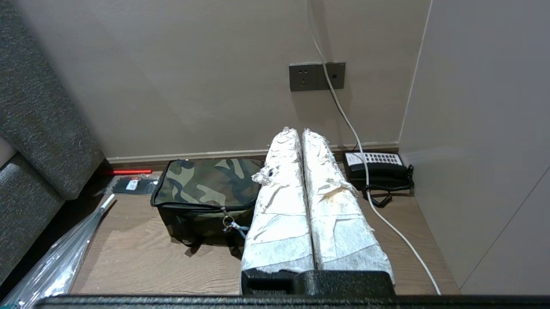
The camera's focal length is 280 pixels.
- What's the camera depth reading for the point at [169, 268]? Reply in plain English.
- I'd say 809 mm.
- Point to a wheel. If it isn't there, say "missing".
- missing
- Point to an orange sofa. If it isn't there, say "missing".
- missing
- What depth does the camera see the point at [477, 22] at? Reply in plain English.
- Roughly 576 mm.
- Give a pixel on any bag, and its distance along the optical axis in mm. If it isn't there, say "missing".
- [202, 189], 806 mm
